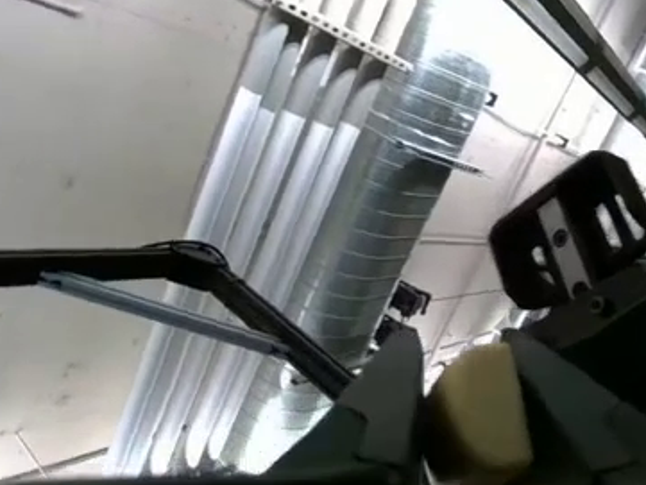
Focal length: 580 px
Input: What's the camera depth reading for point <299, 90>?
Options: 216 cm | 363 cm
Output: 216 cm
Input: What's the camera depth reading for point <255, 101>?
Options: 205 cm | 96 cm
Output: 205 cm
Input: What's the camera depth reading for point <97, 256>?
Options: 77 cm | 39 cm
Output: 77 cm
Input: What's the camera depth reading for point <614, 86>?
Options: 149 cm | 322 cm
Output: 322 cm
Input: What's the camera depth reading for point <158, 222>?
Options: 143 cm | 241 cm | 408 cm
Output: 241 cm
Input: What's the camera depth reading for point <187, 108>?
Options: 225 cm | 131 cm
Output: 225 cm
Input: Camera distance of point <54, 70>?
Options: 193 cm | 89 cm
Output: 193 cm
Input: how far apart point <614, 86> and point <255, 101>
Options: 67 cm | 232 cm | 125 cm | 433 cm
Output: 232 cm
